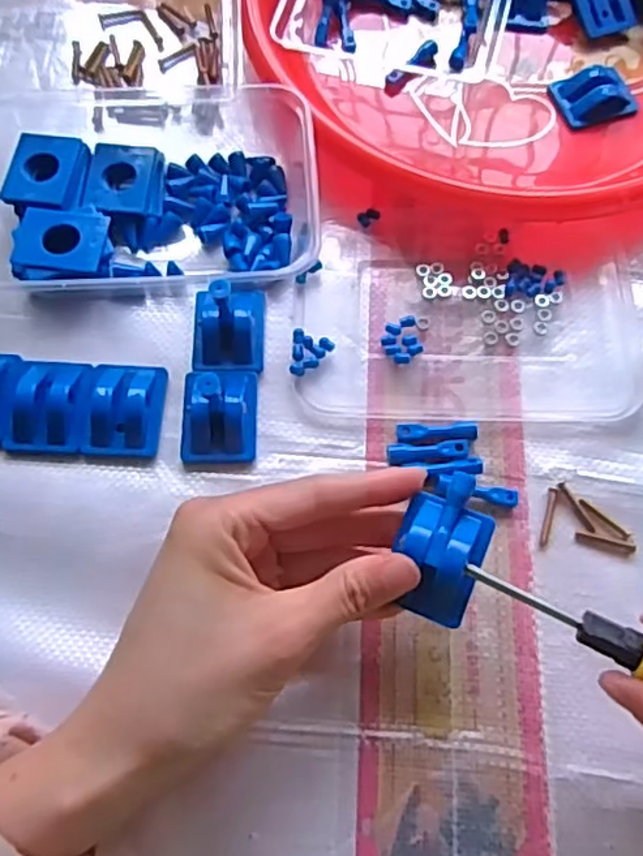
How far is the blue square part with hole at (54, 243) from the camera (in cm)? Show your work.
Opposite edges: (12, 245), (110, 245)
Real size ≈ 4.8 cm
Apparent size = 110 - 12 = 98 px
Focal length ≈ 740 px
Distance = focal length · real size / apparent size = 740 · 4.8 / 98 = 36.2 cm
